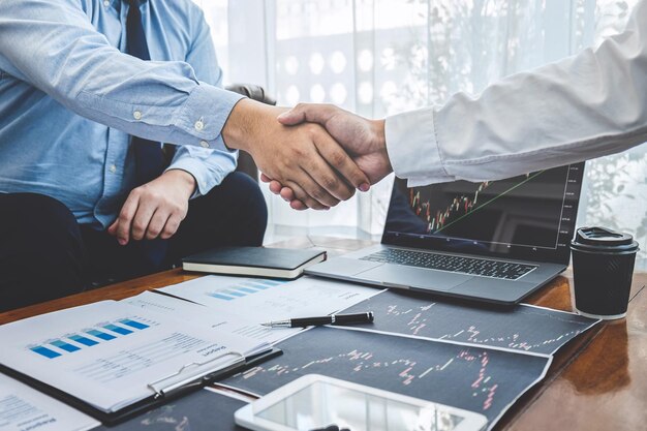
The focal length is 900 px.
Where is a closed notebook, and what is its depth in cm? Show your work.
Position in the image: (253, 262)
Edge pixels: (182, 262), (325, 259)
Span in the image = sqrt((325 - 182)**2 + (262 - 259)**2) = 143 px
Physical span ~ 17.0 cm
Distance = focal length * physical span / span in the image = 900 * 17.0 / 143 = 107.0 cm
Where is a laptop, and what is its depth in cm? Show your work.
Position in the image: (470, 237)
Edge pixels: (307, 272), (576, 214)
Span in the image = sqrt((576 - 307)**2 + (272 - 214)**2) = 275 px
Physical span ~ 33.6 cm
Distance = focal length * physical span / span in the image = 900 * 33.6 / 275 = 110.0 cm
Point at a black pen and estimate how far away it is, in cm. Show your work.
Position in the image: (324, 320)
Edge pixels: (260, 324), (372, 316)
Span in the image = sqrt((372 - 260)**2 + (324 - 316)**2) = 112 px
Physical span ~ 10.8 cm
Distance = focal length * physical span / span in the image = 900 * 10.8 / 112 = 86.8 cm
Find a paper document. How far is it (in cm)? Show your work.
Position in the image: (271, 296)
Edge pixels: (159, 289), (378, 291)
Span in the image = sqrt((378 - 159)**2 + (291 - 289)**2) = 219 px
Physical span ~ 23.6 cm
Distance = focal length * physical span / span in the image = 900 * 23.6 / 219 = 97.0 cm
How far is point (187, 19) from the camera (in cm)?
140.9
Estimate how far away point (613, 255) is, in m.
0.878
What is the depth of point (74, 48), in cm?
108.4
